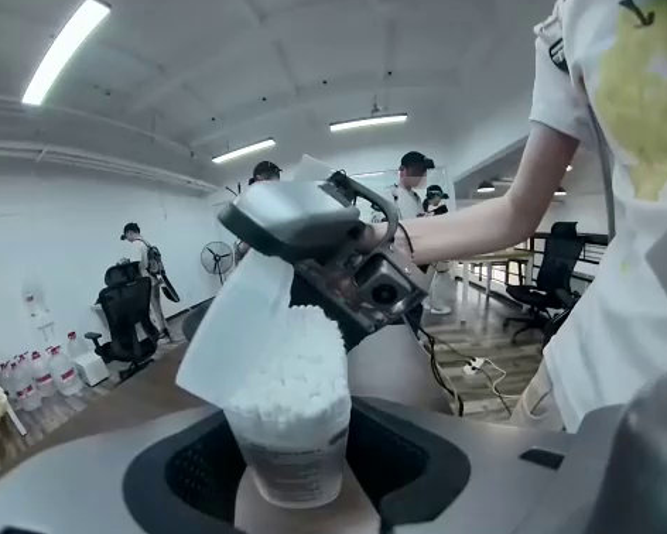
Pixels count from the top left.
<question>Point (434, 178) vs point (478, 295): how much deeper into the scene is the first (meters)?</question>
<answer>1.00 meters</answer>
<question>Which object lies further away from the lens, point (149, 345) or point (126, 219)?</question>
<answer>point (126, 219)</answer>
<question>Checking: how far is point (491, 286) from point (98, 363) (meters)?</question>
<answer>5.27 meters</answer>
<question>How far into the scene is point (101, 322), counting from the camera (meters)?</question>
<answer>1.72 meters</answer>
<question>What's the spatial distance between point (434, 178) and point (149, 345) (meters)?</question>
<answer>5.09 meters</answer>
<question>Depth estimate for point (491, 286), please. In meters, please.</question>
<answer>3.19 meters</answer>
<question>Distance of point (98, 363) from the lens (meters)?</question>
<answer>1.17 meters</answer>
